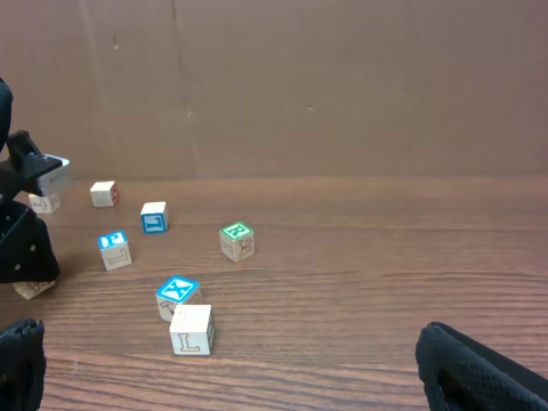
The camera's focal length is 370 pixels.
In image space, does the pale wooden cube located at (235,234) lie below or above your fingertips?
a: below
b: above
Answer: b
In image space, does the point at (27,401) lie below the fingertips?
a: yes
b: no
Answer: a
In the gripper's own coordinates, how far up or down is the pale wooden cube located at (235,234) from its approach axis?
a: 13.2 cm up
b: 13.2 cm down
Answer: b
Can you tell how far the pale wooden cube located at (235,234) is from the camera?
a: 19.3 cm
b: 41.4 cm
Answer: b
